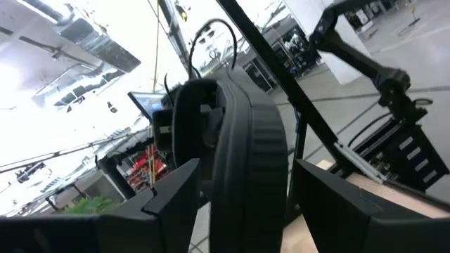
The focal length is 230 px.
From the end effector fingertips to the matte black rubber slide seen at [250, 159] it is 1.9 cm.
